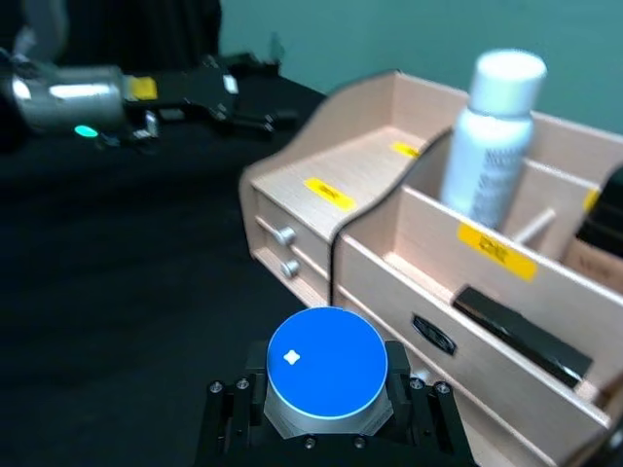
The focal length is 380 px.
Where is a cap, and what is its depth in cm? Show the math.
Location: (509, 75)
Edge pixels: (474, 76), (540, 90)
Span in pixels = sqrt((540 - 474)**2 + (90 - 76)**2) = 67 px
Real span ~ 3.4 cm
Depth = focal length * real span / span in pixels = 380 * 3.4 / 67 = 19.3 cm
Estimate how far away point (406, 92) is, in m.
0.367
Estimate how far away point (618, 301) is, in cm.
18.4
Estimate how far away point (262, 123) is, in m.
0.338
